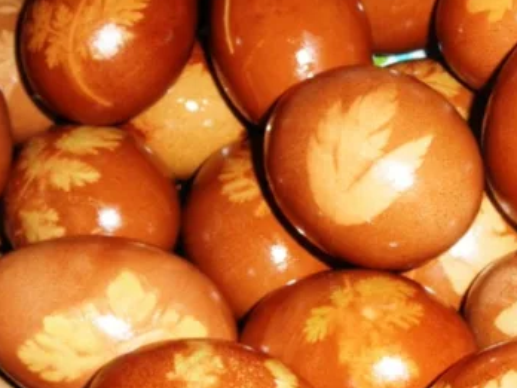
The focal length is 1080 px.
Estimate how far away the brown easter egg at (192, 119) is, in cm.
32.0
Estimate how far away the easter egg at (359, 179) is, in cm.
24.7
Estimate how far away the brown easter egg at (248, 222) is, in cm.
30.2
